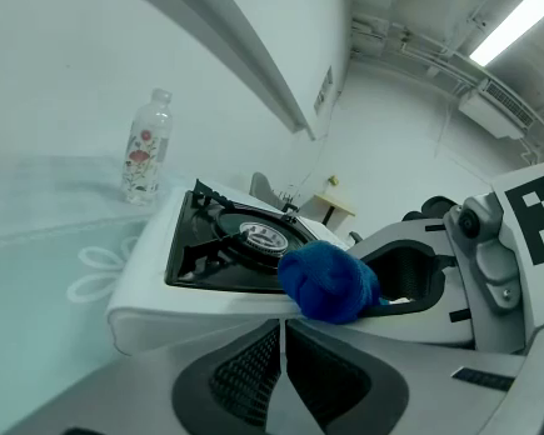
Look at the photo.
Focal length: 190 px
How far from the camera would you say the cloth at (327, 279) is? 0.10 metres
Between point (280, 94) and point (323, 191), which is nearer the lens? point (280, 94)
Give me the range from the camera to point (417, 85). 2.16 metres
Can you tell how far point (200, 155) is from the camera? 1.03 metres
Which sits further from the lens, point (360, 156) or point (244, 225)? point (360, 156)
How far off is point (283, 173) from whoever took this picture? 2.43 metres
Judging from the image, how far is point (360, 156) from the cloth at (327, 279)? 3.00 metres
